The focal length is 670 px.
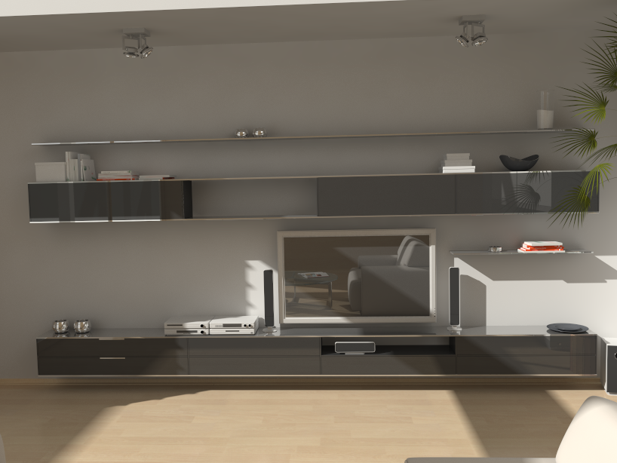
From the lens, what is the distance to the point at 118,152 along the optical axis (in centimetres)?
530

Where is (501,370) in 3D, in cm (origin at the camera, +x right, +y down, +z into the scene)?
(143, 103, 500)

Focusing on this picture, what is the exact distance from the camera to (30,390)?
531 centimetres

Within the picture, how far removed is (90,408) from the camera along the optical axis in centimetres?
487

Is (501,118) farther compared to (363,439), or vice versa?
(501,118)

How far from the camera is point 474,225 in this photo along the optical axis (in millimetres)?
5218

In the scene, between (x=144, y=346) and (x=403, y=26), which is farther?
(x=144, y=346)

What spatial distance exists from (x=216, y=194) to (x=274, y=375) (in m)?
1.48

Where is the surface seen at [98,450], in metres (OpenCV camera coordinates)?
(-1.30, 1.35, 4.10)

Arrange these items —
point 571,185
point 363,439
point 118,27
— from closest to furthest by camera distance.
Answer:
point 363,439, point 118,27, point 571,185

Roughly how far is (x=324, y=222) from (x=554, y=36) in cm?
222

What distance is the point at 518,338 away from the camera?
4.97 metres

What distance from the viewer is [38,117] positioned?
5311 millimetres

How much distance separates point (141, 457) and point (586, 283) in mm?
3509

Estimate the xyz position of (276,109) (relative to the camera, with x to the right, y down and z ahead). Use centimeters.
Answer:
(-25, -95, 522)

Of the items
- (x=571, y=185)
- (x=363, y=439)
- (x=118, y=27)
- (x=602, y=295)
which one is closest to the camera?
(x=363, y=439)

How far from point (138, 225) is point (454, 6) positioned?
113 inches

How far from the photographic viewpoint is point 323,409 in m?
4.76

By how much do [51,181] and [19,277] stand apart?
930mm

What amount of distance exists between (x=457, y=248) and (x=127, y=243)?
2.62 metres

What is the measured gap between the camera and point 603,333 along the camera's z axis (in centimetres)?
524

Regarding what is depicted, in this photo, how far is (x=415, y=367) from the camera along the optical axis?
502cm
